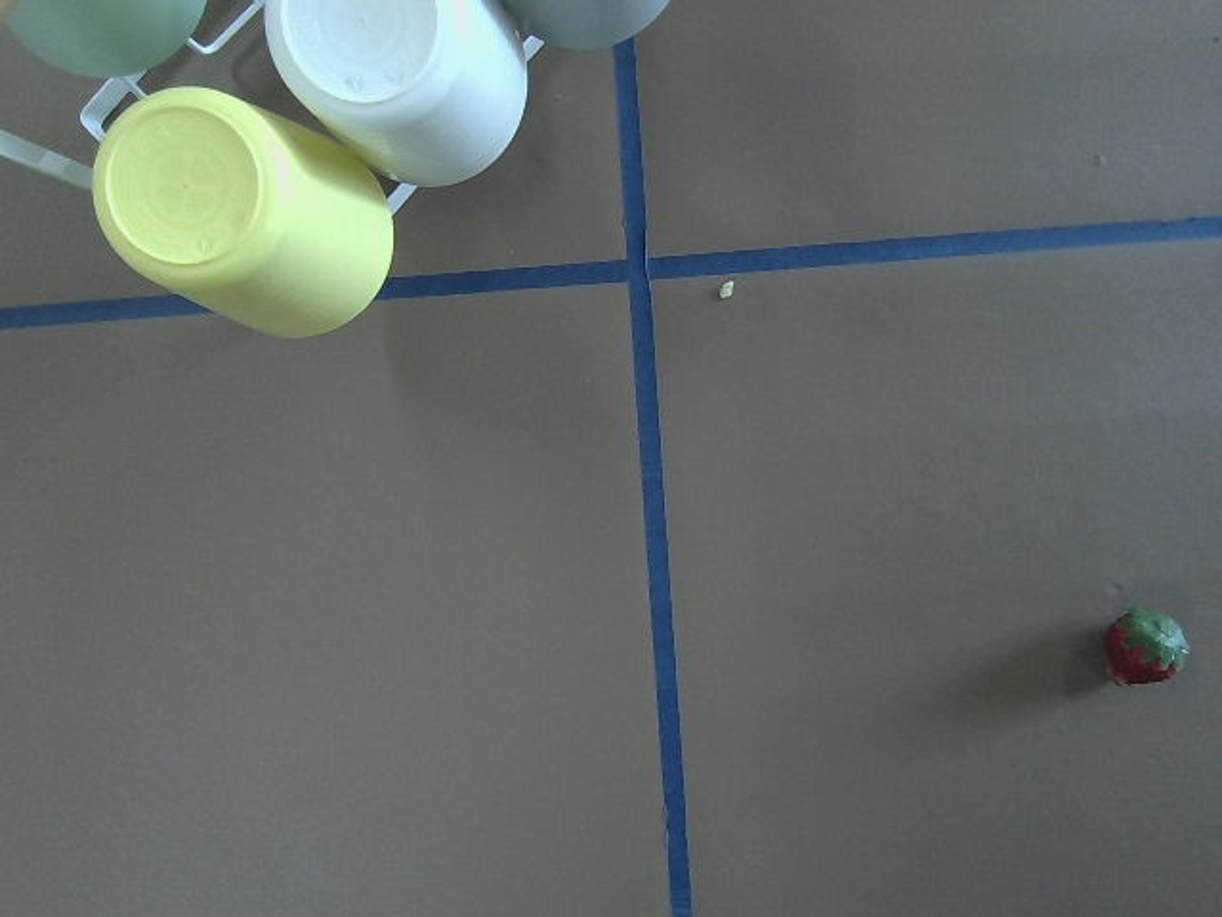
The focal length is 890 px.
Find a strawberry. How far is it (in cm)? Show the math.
Position in the image: (1148, 648)
Endpoints: (1144, 608), (1150, 683)
Apparent size = √((1150 − 1144)² + (683 − 608)²) = 75 px
True size ≈ 3.1 cm
Distance from the camera = focal length × true size ÷ apparent size = 890 × 3.1 ÷ 75 = 36.8 cm
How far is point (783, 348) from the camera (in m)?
0.400
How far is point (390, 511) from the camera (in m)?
0.411
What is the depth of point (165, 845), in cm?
42.5
